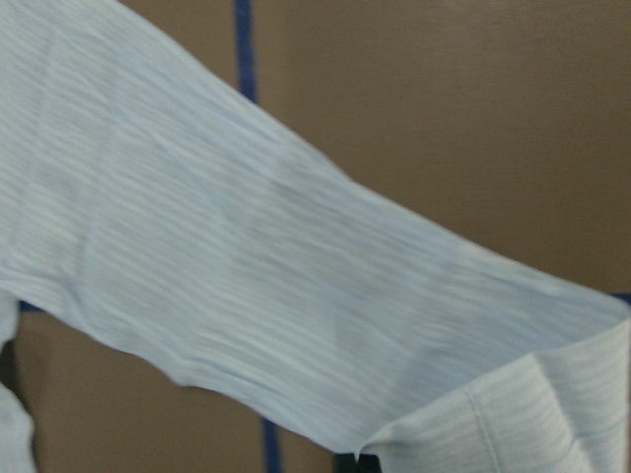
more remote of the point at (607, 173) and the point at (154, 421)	the point at (154, 421)
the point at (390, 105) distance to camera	219 mm
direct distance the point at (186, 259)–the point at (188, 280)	11 mm
